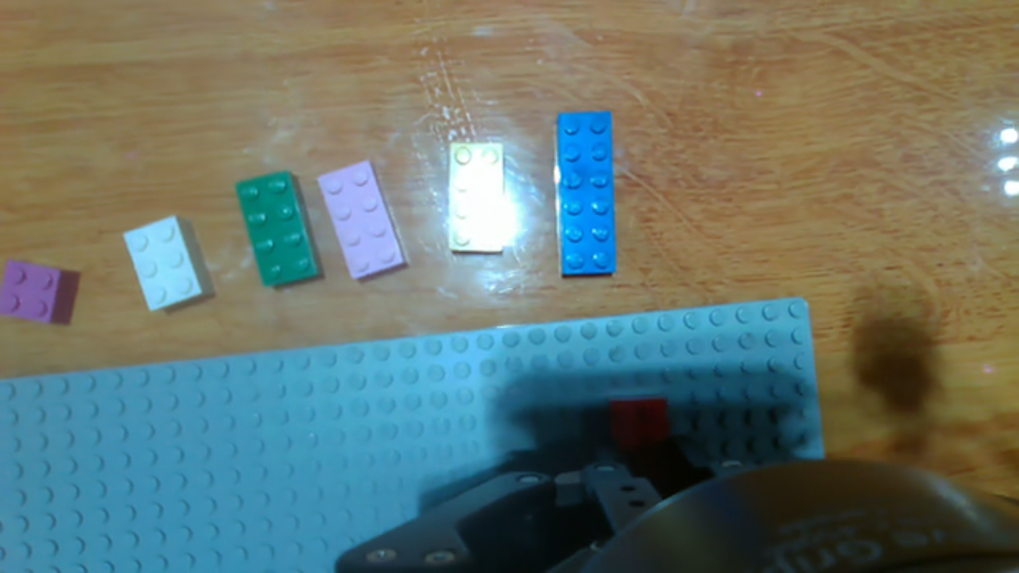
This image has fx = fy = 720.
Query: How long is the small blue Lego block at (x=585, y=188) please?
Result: 5 cm.
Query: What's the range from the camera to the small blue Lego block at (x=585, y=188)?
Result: 22 cm.
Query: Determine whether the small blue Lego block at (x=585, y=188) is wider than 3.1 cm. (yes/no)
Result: No.
